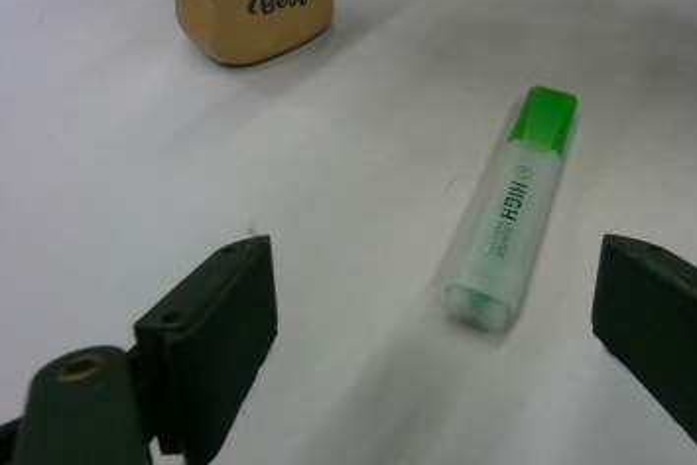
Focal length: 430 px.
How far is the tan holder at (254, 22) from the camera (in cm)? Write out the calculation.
Physical size ≈ 7.4 cm
Opposite edges: (182, 29), (325, 29)
Size in the image = 325 - 182 = 143 px
Distance = focal length * physical size / size in the image = 430 * 7.4 / 143 = 22.3 cm
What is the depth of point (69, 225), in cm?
17.4
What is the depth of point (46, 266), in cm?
16.3
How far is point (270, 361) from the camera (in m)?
0.143
